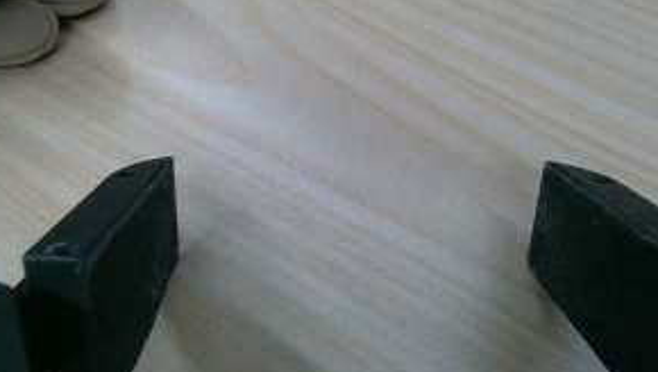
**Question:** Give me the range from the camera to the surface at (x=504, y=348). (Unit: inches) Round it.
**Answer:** 4

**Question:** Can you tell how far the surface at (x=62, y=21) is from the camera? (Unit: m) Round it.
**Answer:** 0.13

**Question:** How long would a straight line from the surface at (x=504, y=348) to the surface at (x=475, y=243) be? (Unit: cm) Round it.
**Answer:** 2

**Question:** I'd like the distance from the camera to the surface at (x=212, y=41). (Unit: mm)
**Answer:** 131

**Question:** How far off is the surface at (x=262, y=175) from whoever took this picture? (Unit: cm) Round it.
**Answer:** 11

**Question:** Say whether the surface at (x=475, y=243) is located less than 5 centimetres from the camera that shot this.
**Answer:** No.

